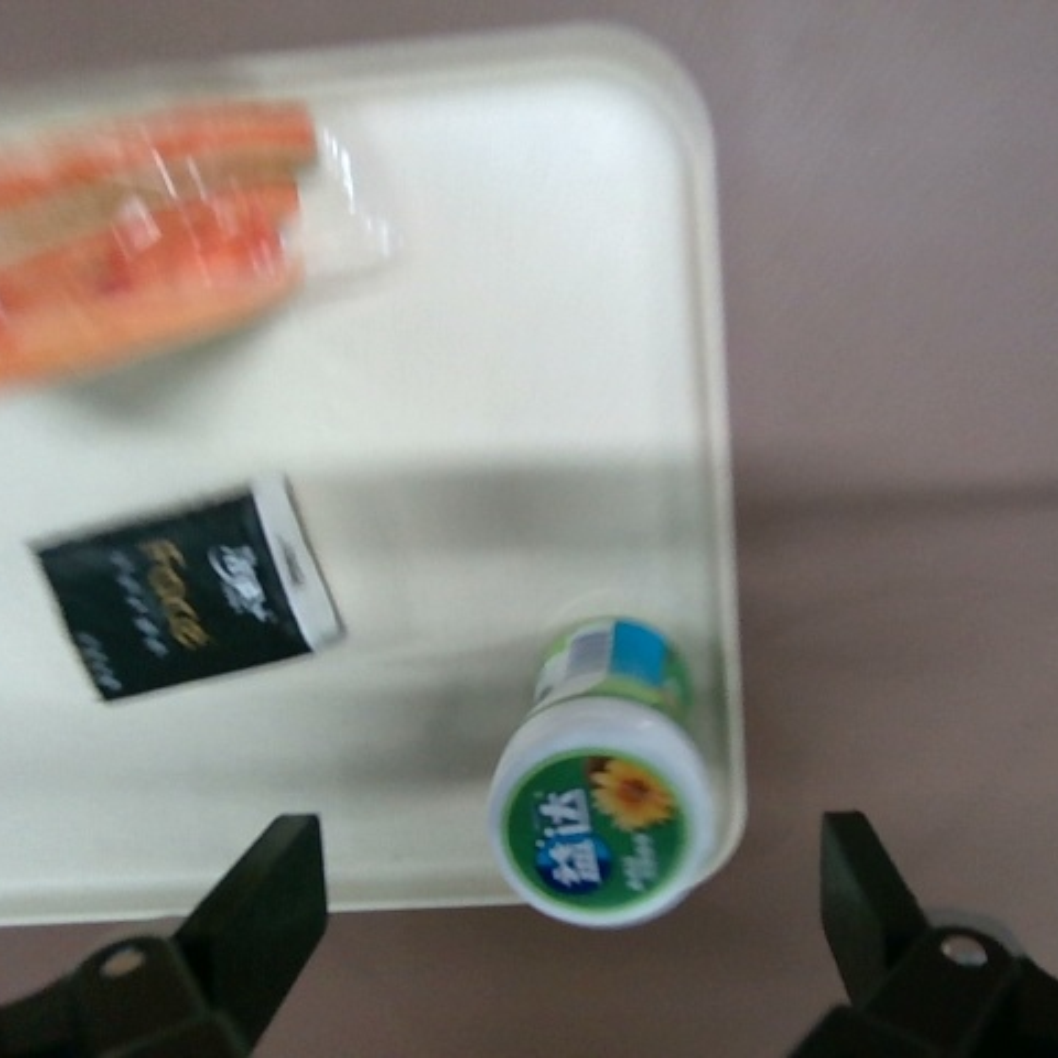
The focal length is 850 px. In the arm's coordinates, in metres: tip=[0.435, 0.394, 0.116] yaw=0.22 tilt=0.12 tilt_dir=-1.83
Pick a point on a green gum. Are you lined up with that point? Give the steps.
Green gum: pixel (596, 823)
Spot straight below the gripper: (606, 700)
Error right in the picture ≈ -0.002 m
Error up in the picture ≈ -0.026 m
Picture right, in the arm's axes = (cos(yaw), sin(yaw)) = (cos(0.22), sin(0.22)) = (0.976, 0.218)
Picture up, in the arm's axes = (-sin(yaw), cos(yaw)) = (-0.218, 0.976)
Move = error right · picture right + error up · picture up = -0.002 · (0.976, 0.218) + (-0.026) · (-0.218, 0.976) = (0.004, -0.026) m
New position = tip + move = (0.435, 0.394) + (0.004, -0.026) = (0.439, 0.368) m
Length of the move = √(0.004² + (-0.026)²) = 0.026 m
Lined up (within 0.02 m)? 0.026 ≥ 0.02, so no
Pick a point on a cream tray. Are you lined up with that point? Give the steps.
Cream tray: pixel (470, 289)
Spot straight below the gripper: (606, 700)
Error right in the picture ≈ -0.044 m
Error up in the picture ≈ 0.100 m
Picture right, in the arm's axes = (cos(yaw), sin(yaw)) = (cos(0.22), sin(0.22)) = (0.976, 0.218)
Picture up, in the arm's axes = (-sin(yaw), cos(yaw)) = (-0.218, 0.976)
Move = error right · picture right + error up · picture up = -0.044 · (0.976, 0.218) + 0.100 · (-0.218, 0.976) = (-0.065, 0.088) m
New position = tip + move = (0.435, 0.394) + (-0.065, 0.088) = (0.370, 0.482) m
Length of the move = √((-0.065)² + 0.088²) = 0.109 m
Lined up (within 0.02 m)? 0.109 ≥ 0.02, so no
